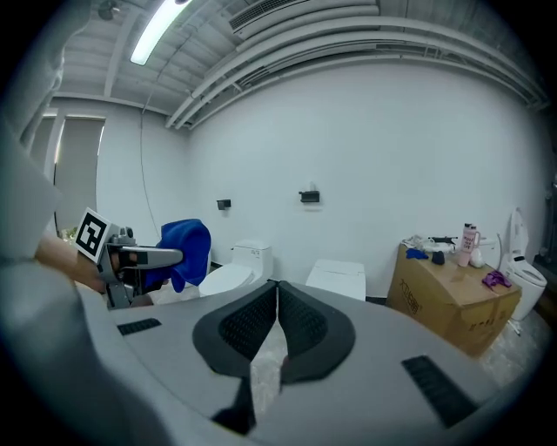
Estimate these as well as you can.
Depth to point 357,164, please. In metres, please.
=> ~0.971 m.
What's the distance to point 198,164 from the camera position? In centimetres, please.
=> ~182.8 cm.
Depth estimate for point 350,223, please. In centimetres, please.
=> ~107.3 cm.
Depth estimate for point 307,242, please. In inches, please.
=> ~50.0 in.
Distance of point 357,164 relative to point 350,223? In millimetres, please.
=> ~513 mm.
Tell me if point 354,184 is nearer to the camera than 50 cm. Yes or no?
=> No.
